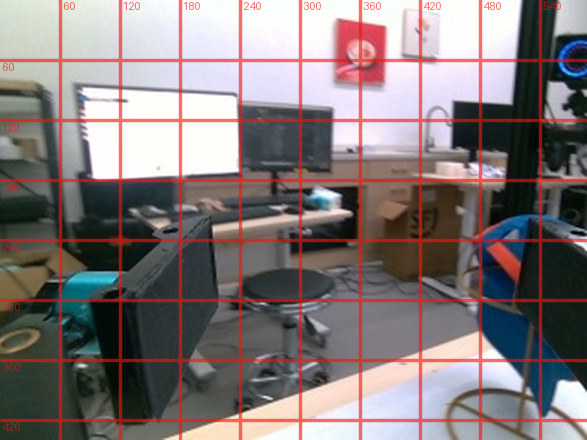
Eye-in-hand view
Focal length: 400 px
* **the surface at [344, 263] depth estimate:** 299 centimetres
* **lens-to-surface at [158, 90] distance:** 161 centimetres
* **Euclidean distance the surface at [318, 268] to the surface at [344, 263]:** 22 centimetres
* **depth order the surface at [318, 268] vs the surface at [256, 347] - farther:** the surface at [318, 268]
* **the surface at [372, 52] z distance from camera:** 341 centimetres
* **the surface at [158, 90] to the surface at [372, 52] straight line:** 238 centimetres
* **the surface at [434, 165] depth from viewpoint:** 311 centimetres
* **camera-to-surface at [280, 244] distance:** 208 centimetres
